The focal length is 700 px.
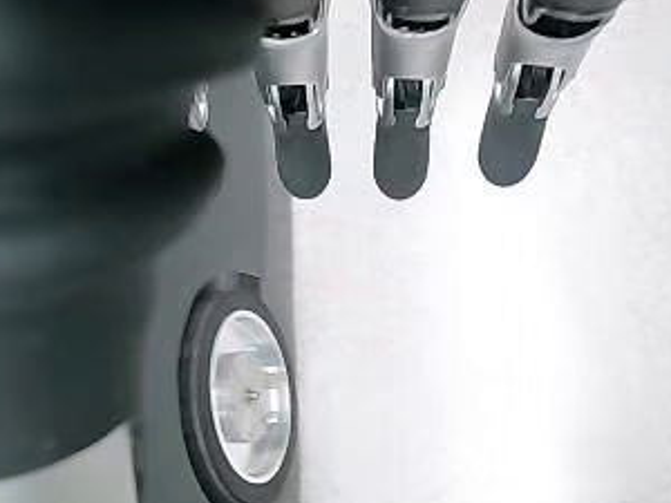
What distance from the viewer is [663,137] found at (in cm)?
64.6

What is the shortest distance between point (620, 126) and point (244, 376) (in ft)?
1.306

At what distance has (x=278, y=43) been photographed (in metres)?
0.155

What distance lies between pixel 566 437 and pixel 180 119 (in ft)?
1.937

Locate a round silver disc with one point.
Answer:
(242, 403)

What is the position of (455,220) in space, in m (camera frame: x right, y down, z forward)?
(0.111, -0.027, 0.676)

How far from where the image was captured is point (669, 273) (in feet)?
1.994

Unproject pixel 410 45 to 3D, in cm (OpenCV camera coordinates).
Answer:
(1.6, -4.3, 16.1)

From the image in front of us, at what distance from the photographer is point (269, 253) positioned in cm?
67.0

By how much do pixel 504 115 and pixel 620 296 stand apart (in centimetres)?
49.3

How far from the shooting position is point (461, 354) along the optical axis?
63.6cm

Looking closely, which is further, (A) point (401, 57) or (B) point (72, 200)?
(A) point (401, 57)

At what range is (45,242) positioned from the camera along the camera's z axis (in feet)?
0.187

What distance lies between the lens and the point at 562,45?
5.73 inches

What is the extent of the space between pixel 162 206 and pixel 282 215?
2.143 ft

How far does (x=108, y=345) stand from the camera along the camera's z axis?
0.066 metres

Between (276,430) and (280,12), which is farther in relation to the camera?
(276,430)
